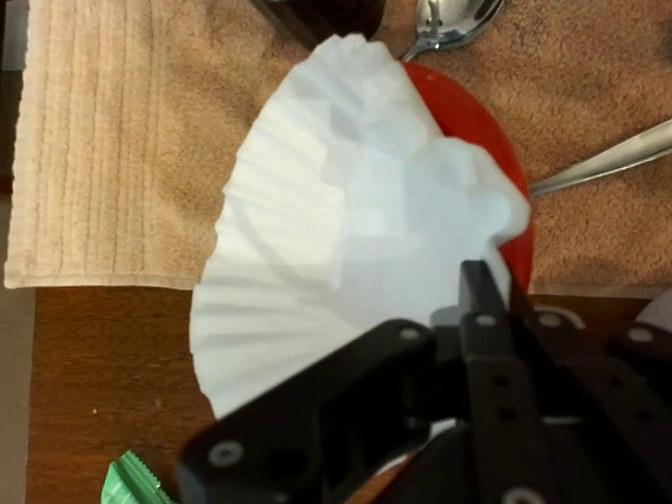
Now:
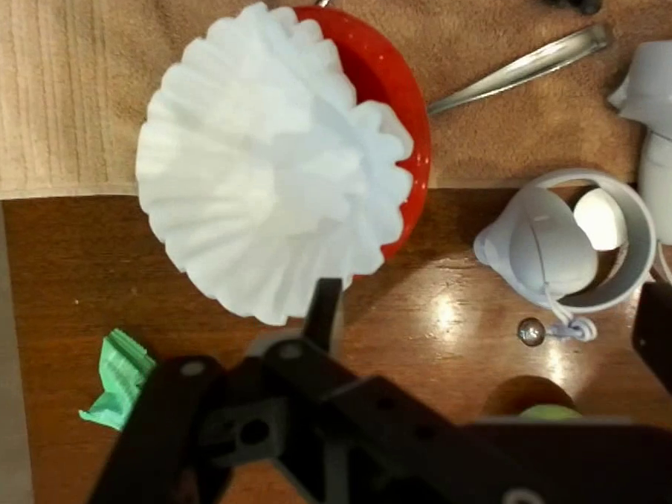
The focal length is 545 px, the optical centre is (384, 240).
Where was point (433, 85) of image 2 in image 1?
[531, 162]
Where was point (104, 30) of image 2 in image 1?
[159, 105]
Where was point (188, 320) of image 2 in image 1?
hidden
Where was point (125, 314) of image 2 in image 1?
[145, 431]
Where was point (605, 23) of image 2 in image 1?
out of view
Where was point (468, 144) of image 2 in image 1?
[577, 238]
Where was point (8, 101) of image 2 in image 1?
[55, 180]
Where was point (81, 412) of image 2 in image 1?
out of view
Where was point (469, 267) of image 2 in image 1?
hidden
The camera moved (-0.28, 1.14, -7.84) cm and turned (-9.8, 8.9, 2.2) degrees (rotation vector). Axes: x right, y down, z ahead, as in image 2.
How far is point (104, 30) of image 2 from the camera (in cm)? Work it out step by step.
Match in image 1: (159, 105)
Lens distortion: small
Corrected for the turn = (159, 105) rotated by (9.8, -8.9, -2.2) degrees = (26, -4)
Parallax in x = 26 − 104 = -78 px
Pixels from centre = 26 − 384 = -358 px
Depth = (focal length × move right − pixels from centre × move ahead) ÷ parallax = (545 × (-0.28) − (-358) × (-7.84)) ÷ (-78) = (-152.6 − 2806.72) ÷ (-78) = -2959.32 ÷ (-78) = 37.9 cm
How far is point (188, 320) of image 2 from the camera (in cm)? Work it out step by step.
Match in image 1: hidden, so can't triangulate
Depth by eye ≈ 39.3 cm
